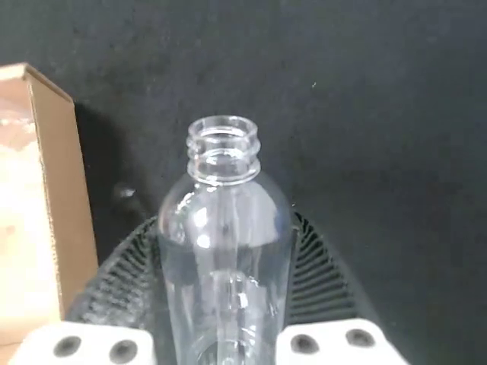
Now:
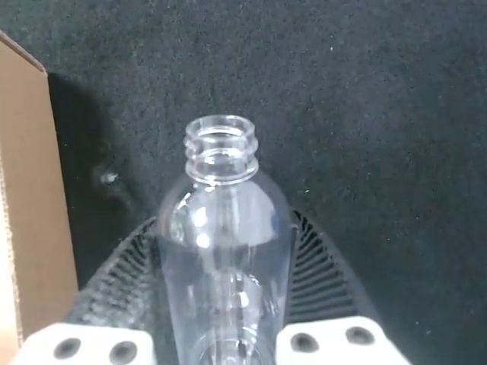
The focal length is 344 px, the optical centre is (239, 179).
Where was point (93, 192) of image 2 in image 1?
[114, 206]
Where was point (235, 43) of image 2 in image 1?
[235, 76]
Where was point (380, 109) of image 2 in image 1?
[360, 132]
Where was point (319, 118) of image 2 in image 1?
[308, 140]
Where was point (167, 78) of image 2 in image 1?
[177, 107]
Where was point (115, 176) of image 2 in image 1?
[133, 191]
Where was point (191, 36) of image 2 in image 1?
[197, 71]
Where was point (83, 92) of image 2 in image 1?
[104, 120]
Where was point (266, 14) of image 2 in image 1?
[261, 50]
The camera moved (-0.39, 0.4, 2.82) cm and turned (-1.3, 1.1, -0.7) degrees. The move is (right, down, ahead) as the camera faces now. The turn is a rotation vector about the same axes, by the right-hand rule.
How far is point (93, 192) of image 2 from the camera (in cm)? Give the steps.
In image 1: (114, 206)
Lens distortion: small
Corrected for the turn = (114, 206) rotated by (1.3, -1.1, 0.7) degrees = (106, 197)
Parallax in x = 106 − 93 = 13 px
Pixels from centre = 106 − 239 = -133 px
Depth = (focal length × move right − pixels from centre × move ahead) / parallax = (344 × (-0.39) − (-133) × 2.82) / 13 = (-134.16 − (-375.06)) / 13 = 240.9 / 13 = 18.5 cm
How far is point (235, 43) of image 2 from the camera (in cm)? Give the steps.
In image 1: (235, 76)
Lens distortion: small
Corrected for the turn = (235, 76) rotated by (1.3, -1.1, 0.7) degrees = (230, 67)
Parallax in y = 67 − 43 = 24 px
Pixels from centre = 67 − 179 = -112 px
Depth = (focal length × move down − pixels from centre × move ahead) / parallax = (344 × 0.4 − (-112) × 2.82) / 24 = (137.6 − (-315.84)) / 24 = 453.44 / 24 = 18.9 cm
